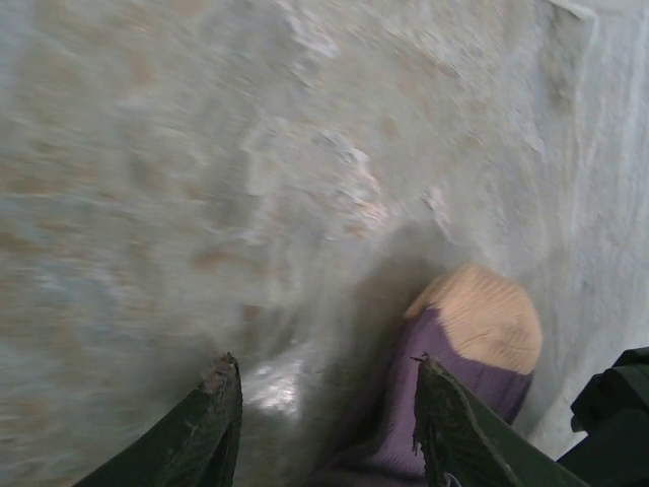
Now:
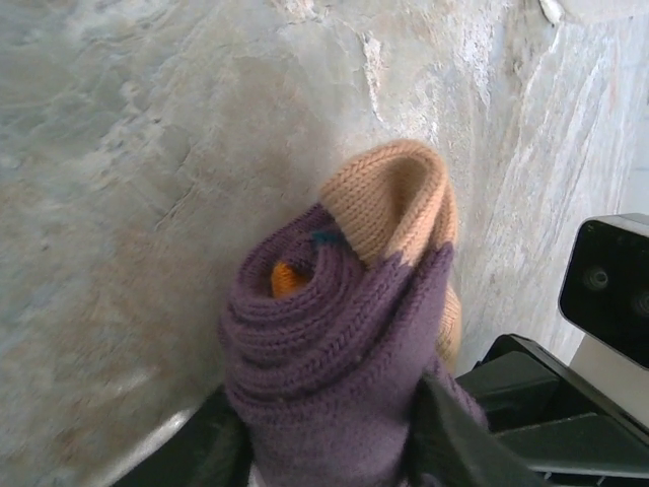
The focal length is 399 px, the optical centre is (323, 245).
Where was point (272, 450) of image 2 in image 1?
moved
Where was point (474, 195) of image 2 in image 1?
[549, 233]
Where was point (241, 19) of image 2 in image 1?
[344, 264]
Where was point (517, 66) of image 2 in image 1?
[561, 88]
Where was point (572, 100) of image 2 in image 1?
[628, 62]
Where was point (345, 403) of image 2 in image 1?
out of view
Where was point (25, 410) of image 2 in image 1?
out of view
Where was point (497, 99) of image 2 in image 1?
[549, 136]
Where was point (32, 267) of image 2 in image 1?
out of view
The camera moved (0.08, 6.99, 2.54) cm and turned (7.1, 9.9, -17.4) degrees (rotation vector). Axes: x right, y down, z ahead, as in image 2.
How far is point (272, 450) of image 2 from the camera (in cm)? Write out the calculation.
In image 1: it moved, so can't triangulate
Depth ≈ 7.1 cm
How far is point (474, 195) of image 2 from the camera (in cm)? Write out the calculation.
In image 1: (549, 233)
Lens distortion: small
Corrected for the turn = (549, 233) rotated by (-7.1, -9.9, 17.4) degrees = (455, 335)
Disparity in y = 335 − 195 = 140 px
Pixels from centre = 335 − 245 = 90 px
Depth = (focal length × move down − pixels from centre × move ahead) ÷ disparity = (399 × 6.99 − 90 × 2.54) ÷ 140 = (2789.01 − 228.6) ÷ 140 = 2560.41 ÷ 140 = 18.3 cm
